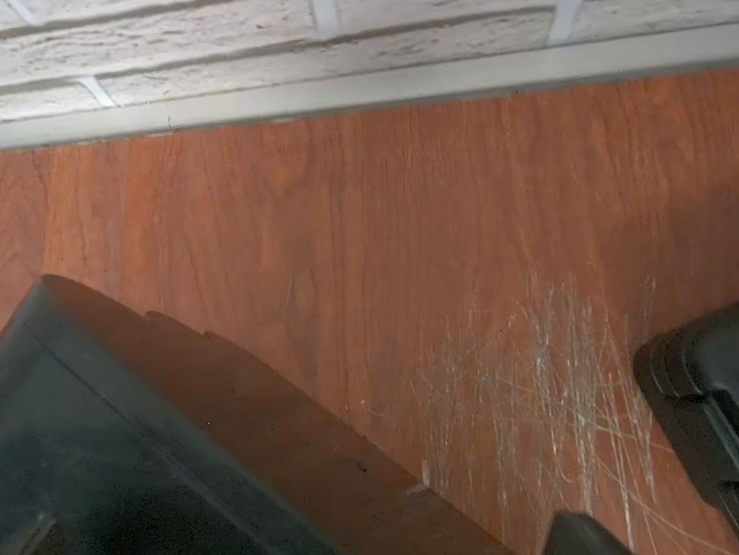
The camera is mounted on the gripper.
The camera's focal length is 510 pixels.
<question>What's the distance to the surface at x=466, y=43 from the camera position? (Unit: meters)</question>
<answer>0.320 meters</answer>
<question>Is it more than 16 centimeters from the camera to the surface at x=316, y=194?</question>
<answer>yes</answer>
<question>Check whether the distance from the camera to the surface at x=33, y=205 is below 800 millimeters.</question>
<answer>yes</answer>
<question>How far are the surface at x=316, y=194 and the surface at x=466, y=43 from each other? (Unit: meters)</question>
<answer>0.126 meters</answer>
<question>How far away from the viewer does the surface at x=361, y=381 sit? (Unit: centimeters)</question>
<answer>27.9 centimeters</answer>
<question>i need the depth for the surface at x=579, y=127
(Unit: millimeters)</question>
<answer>303 millimeters</answer>
